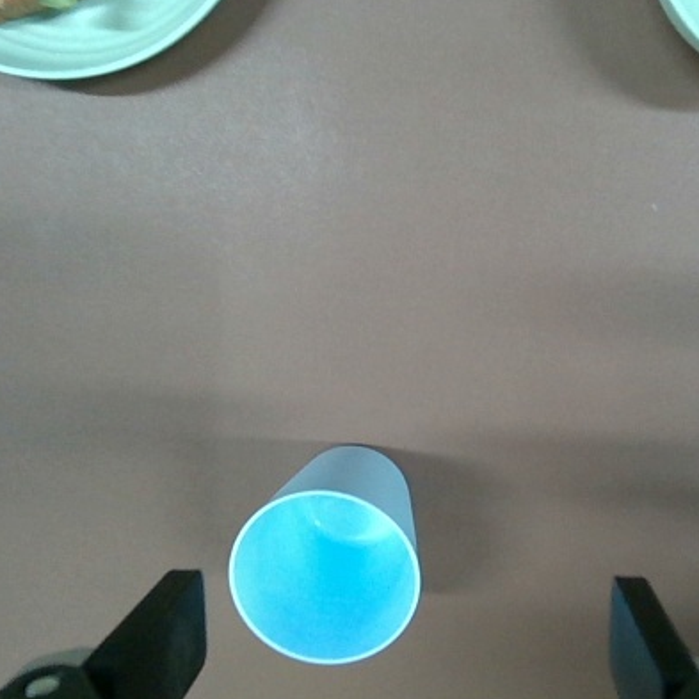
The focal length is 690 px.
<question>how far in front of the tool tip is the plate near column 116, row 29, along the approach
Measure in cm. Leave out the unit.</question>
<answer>16.0</answer>
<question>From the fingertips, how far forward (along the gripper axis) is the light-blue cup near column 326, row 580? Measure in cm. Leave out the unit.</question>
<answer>15.9</answer>
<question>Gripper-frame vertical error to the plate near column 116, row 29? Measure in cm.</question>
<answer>19.4 up</answer>
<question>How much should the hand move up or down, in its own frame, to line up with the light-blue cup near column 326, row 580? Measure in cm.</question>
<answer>6.0 down</answer>
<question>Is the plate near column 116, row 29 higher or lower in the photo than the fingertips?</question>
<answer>higher</answer>
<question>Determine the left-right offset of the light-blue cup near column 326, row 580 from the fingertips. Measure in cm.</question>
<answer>5.0 left</answer>
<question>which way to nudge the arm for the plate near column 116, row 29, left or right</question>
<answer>left</answer>
